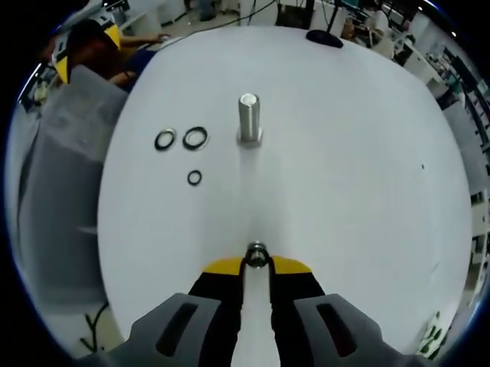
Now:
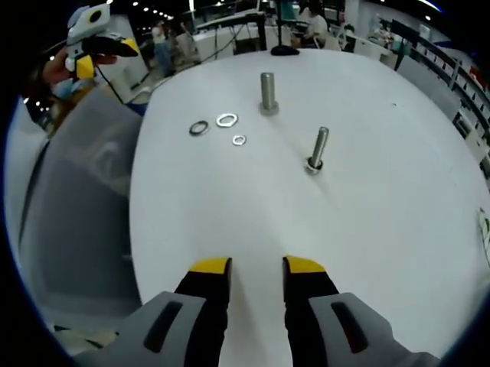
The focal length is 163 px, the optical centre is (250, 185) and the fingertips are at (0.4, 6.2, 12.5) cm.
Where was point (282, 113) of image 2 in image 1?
[264, 146]
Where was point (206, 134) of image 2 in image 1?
[168, 151]
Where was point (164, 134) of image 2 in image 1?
[134, 134]
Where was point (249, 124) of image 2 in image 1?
[218, 152]
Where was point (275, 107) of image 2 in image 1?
[255, 140]
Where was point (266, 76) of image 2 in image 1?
[247, 105]
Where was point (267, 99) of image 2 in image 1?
[247, 130]
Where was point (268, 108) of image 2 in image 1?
[247, 140]
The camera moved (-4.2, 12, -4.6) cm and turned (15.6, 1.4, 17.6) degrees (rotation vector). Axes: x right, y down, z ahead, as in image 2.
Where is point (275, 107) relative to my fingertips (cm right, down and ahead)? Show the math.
In image 1: (255, 140)
Lens distortion: too large to triangulate
Estimated depth ≈ 22.5 cm
Right of the camera ≈ 3.7 cm
Down from the camera ≈ -11.9 cm
Offset = (right, down, depth) - fingertips = (3.7, -11.9, 22.5) - (0.4, 6.2, 12.5) = (3.3, -18.1, 10.0) cm
Is that point where the fingertips would close? no
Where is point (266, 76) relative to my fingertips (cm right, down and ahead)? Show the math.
In image 1: (247, 105)
Lens distortion: too large to triangulate
Estimated depth ≈ 18.2 cm
Right of the camera ≈ 2.0 cm
Down from the camera ≈ -14.6 cm
Offset = (right, down, depth) - fingertips = (2.0, -14.6, 18.2) - (0.4, 6.2, 12.5) = (1.6, -20.8, 5.7) cm
Is that point where the fingertips would close? no
